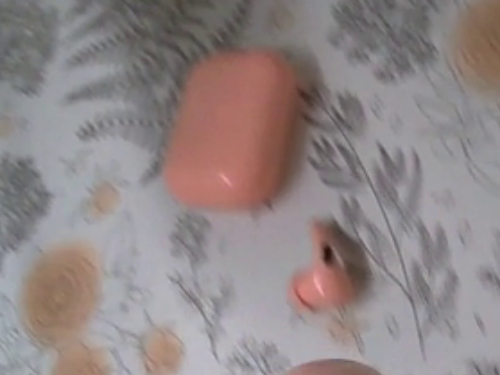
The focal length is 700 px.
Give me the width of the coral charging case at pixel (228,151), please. Close to 0.042 m.
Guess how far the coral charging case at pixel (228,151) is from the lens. That's 0.238 m.
